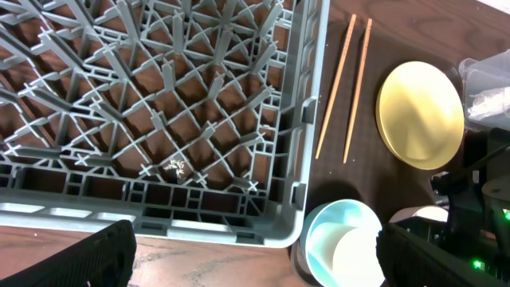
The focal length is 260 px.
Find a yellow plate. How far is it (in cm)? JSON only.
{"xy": [418, 108], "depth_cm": 45.0}
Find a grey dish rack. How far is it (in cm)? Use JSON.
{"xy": [72, 190], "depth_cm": 28.9}
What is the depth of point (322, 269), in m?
0.331
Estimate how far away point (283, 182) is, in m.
0.321
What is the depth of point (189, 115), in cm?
34.2
